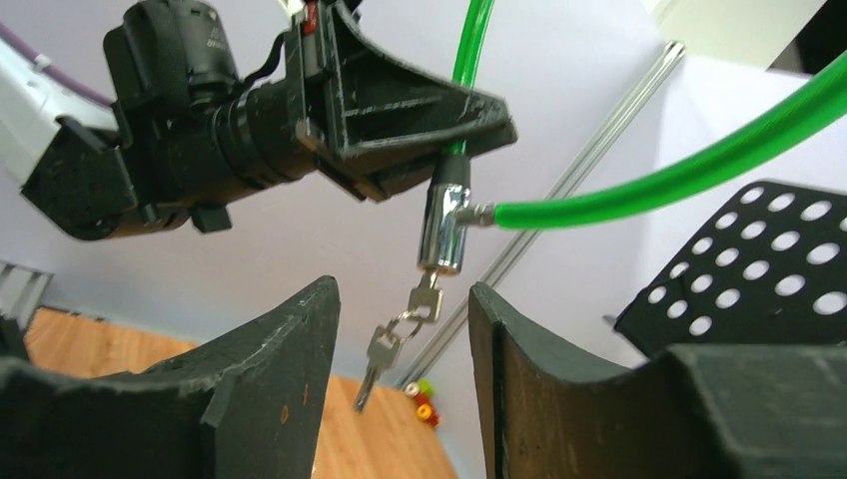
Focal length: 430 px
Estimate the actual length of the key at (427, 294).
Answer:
Measured end to end, the key at (427, 294) is approximately 2.3 centimeters.
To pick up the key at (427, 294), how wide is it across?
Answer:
The real-world width of the key at (427, 294) is close to 1.5 centimeters.
